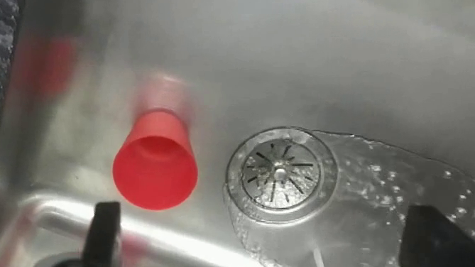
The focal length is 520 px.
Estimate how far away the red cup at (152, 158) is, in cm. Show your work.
Physical size ≈ 7.4 cm
Endpoints: (124, 142), (195, 183)
Apparent size = √((195 − 124)² + (183 − 142)²) = 82 px
Depth = focal length × physical size ÷ apparent size = 520 × 7.4 ÷ 82 = 46.9 cm
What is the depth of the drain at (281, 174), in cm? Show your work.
Physical size ≈ 11.5 cm
Endpoints: (232, 198), (329, 151)
Apparent size = √((329 − 232)² + (198 − 151)²) = 108 px
Depth = focal length × physical size ÷ apparent size = 520 × 11.5 ÷ 108 = 55.4 cm
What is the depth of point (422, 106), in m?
0.512
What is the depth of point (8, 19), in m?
0.355
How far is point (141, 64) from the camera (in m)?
0.515
